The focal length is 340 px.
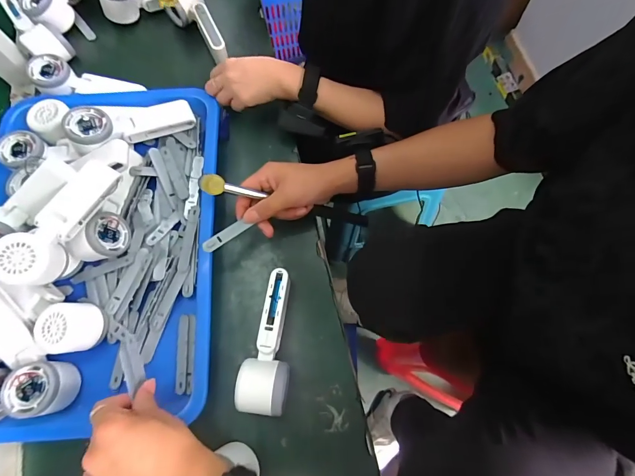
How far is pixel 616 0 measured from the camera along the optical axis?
121.2 centimetres

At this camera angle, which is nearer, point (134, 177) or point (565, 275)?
point (565, 275)

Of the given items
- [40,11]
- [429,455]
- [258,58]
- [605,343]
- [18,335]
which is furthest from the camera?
[40,11]

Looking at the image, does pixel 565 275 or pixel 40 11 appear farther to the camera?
pixel 40 11

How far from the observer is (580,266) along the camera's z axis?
0.33 m

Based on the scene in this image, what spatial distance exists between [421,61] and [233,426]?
0.53 metres

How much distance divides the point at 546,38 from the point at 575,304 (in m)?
1.47

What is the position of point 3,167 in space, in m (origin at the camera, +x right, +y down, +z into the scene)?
(-0.443, -0.099, 0.485)

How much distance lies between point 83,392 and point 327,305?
322mm

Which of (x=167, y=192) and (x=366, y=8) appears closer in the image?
(x=366, y=8)

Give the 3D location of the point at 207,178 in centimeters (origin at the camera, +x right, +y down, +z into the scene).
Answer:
(-13.0, -7.1, 40.6)

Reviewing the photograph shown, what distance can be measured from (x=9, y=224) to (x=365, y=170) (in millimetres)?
464

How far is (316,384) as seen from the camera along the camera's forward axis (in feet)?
1.41

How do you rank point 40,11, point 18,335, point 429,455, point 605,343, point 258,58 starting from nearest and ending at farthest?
point 605,343, point 429,455, point 18,335, point 258,58, point 40,11

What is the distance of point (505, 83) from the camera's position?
152.4cm

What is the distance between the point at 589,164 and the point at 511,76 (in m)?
1.48

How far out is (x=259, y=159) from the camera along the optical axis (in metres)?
0.55

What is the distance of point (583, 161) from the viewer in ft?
1.07

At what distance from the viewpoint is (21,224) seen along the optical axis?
44.6 cm

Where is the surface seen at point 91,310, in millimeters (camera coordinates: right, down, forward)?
(-283, 90, 429)

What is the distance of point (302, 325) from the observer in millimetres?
451

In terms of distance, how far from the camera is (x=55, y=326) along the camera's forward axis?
40.0 cm

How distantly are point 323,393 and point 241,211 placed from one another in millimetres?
253
